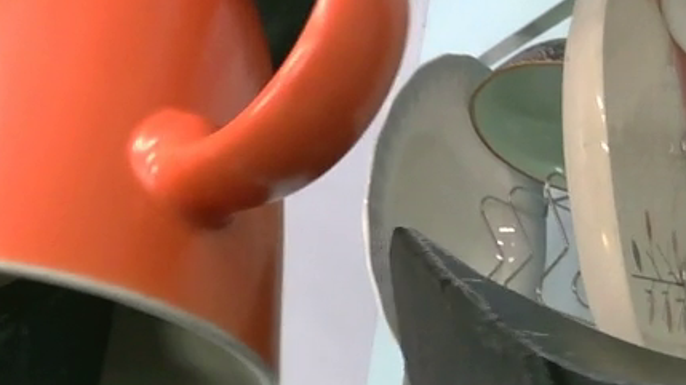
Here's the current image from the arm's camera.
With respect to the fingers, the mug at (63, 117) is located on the left.
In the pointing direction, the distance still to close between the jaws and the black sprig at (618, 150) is 5.7 centimetres.
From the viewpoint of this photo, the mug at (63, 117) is 8.5 centimetres away.
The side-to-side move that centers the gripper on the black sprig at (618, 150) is 12.3 centimetres to the right.
